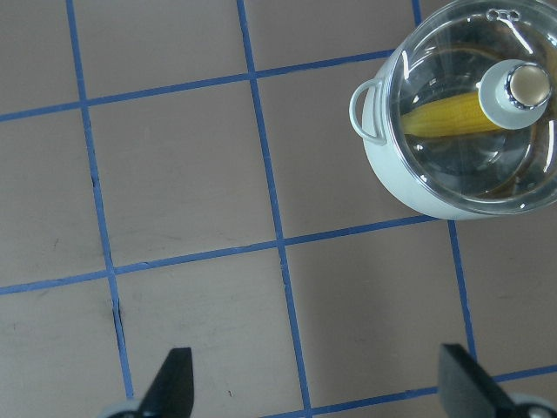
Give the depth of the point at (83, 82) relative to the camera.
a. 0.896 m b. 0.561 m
b

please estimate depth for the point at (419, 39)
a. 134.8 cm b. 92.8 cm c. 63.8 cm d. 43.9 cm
d

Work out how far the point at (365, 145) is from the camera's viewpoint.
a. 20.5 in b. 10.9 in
a

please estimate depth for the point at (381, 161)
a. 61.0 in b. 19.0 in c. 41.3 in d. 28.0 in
b

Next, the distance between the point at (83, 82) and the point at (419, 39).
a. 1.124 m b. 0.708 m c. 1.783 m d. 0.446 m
d

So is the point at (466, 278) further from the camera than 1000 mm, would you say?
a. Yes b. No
b

